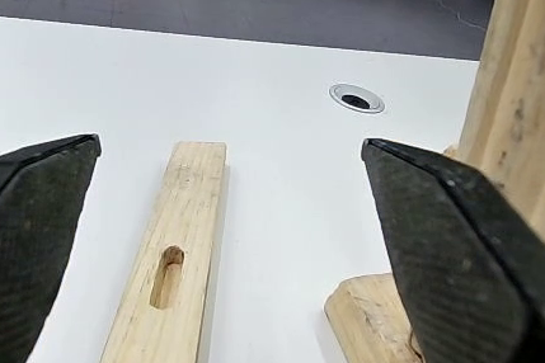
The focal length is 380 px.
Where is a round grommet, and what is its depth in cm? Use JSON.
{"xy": [357, 99], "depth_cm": 41.1}
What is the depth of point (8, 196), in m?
0.06
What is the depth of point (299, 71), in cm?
44.2
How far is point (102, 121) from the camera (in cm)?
29.5
